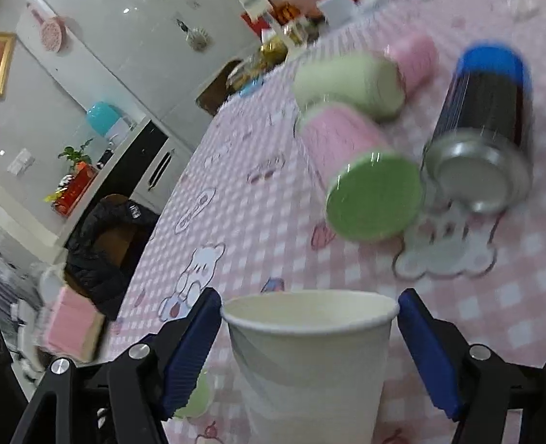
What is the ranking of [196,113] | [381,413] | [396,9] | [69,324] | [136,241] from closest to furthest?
1. [381,413]
2. [396,9]
3. [136,241]
4. [196,113]
5. [69,324]

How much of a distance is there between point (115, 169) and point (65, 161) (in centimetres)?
38.5

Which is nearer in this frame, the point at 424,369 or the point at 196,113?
the point at 424,369

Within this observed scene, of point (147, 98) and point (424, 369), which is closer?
point (424, 369)

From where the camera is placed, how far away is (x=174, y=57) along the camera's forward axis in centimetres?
123.0

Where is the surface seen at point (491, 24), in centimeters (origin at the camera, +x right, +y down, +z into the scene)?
(28.2, -26.8, 25.3)

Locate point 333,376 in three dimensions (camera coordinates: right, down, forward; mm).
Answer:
(17, 48, 83)

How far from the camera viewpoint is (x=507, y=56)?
0.426 ft

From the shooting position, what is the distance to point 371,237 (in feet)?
0.613

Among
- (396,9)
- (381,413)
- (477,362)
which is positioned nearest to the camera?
(477,362)

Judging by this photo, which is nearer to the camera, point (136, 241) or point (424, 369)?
point (424, 369)

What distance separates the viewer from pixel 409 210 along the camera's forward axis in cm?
17.5

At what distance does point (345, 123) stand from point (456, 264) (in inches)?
4.71

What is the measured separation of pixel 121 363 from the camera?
0.069 m

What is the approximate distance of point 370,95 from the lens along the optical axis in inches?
9.53

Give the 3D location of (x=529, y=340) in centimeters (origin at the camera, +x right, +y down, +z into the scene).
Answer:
(12.0, 5.9, 9.5)

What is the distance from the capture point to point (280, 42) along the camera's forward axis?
76.4 centimetres

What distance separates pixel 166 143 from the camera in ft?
5.031

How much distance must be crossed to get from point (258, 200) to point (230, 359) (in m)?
0.184

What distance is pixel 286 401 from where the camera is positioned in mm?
86

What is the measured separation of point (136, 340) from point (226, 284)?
18.3 cm

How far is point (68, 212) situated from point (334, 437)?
1.398 metres

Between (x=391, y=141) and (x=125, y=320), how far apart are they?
439 millimetres
